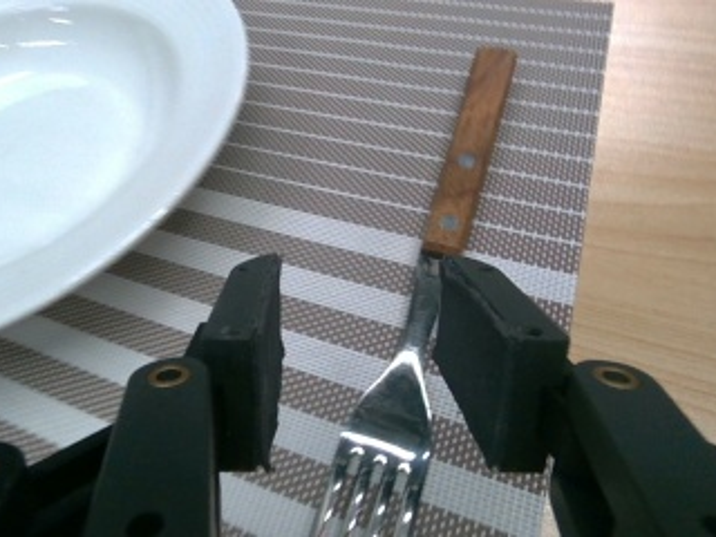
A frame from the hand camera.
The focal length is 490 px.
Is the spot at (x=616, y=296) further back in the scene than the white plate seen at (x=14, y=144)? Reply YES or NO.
NO.
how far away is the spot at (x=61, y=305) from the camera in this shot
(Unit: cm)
About 15.8 centimetres.
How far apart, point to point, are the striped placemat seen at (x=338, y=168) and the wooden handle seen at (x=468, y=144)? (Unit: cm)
About 4.7 centimetres.
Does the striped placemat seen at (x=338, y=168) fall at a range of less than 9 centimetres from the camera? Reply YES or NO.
NO.
